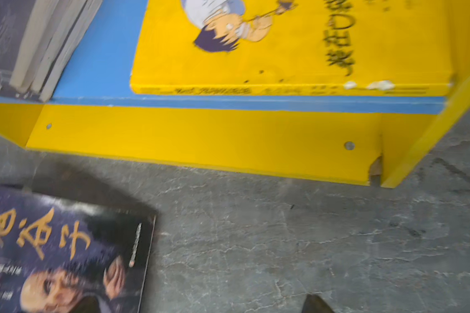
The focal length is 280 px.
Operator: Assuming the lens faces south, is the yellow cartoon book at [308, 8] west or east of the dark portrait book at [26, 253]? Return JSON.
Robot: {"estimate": "west"}
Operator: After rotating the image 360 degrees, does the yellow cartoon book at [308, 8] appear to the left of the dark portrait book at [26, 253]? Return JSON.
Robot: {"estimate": "no"}
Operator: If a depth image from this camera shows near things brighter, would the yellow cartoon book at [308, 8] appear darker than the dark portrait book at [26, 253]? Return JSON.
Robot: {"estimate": "no"}
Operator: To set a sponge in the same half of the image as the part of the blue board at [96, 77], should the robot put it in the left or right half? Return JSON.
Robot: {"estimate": "left"}
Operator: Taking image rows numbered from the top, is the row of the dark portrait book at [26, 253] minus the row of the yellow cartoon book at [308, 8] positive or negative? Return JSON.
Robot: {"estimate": "positive"}
